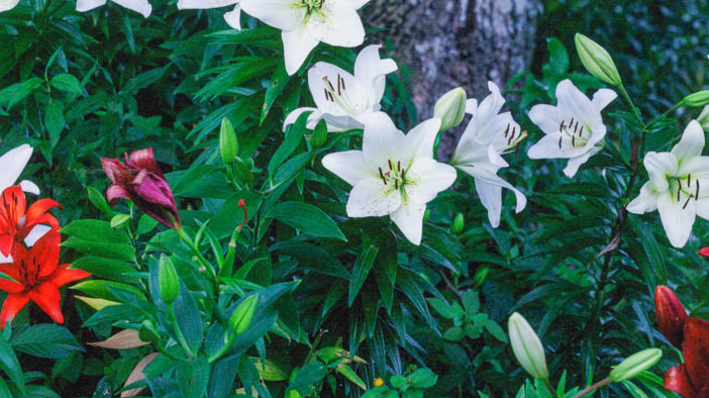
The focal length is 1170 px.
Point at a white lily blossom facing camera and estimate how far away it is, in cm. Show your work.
Pixel: (392, 174)
Edge pixels: (362, 145), (426, 204)
Apparent span = √((426 − 362)² + (204 − 145)²) = 87 px
Physical span ≈ 9.3 cm
Depth = focal length × physical span / apparent span = 1170 × 9.3 / 87 = 125.1 cm
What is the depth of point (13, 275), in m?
1.250
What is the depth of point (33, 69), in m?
1.544
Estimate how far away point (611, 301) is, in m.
1.545
